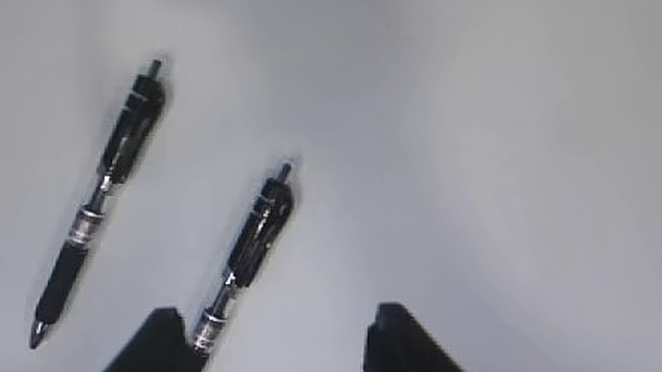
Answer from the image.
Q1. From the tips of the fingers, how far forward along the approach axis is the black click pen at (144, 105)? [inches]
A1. 8.2 inches

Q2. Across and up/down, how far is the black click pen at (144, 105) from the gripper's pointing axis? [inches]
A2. 2.0 inches to the left / 1.3 inches down

